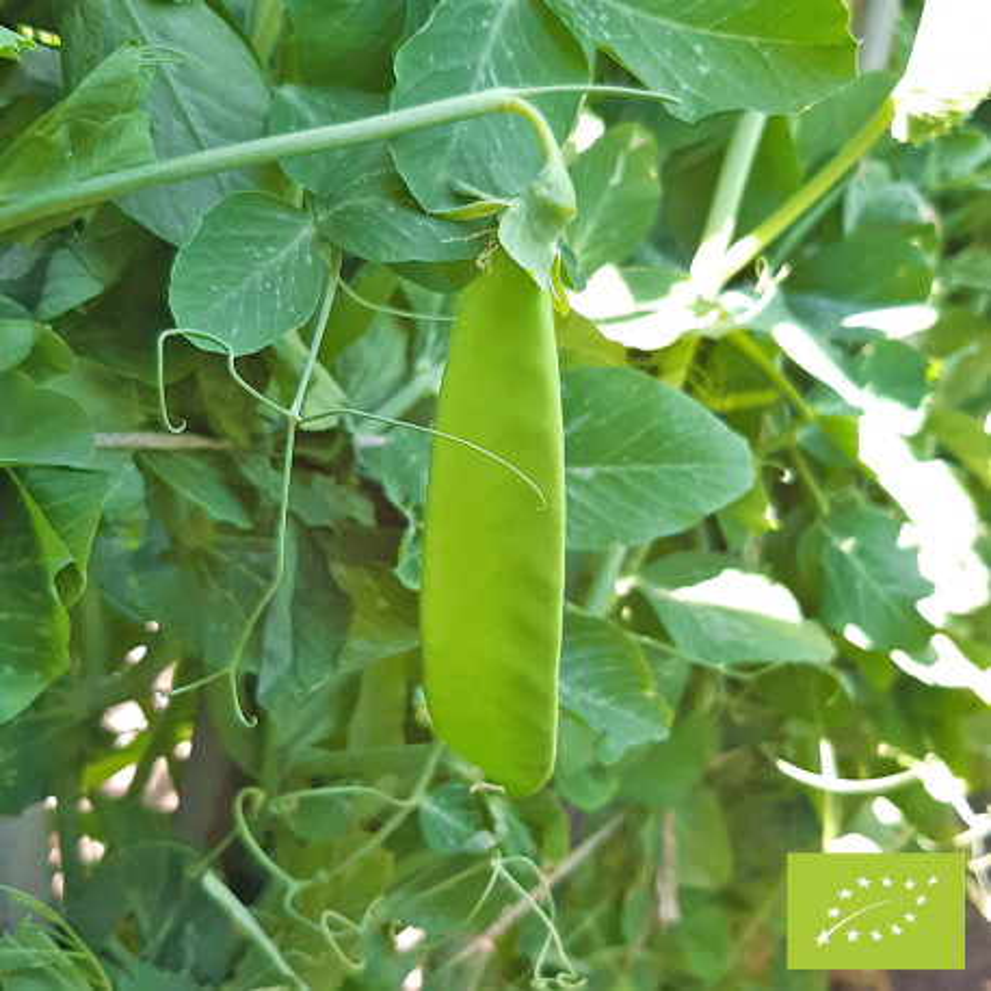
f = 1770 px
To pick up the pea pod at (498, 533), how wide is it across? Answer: roughly 2.1 cm
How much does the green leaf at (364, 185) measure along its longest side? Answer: That's around 3.8 cm.
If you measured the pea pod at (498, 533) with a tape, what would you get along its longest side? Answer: close to 8.0 cm
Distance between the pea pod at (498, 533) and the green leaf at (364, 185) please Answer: I get 6.5 cm.
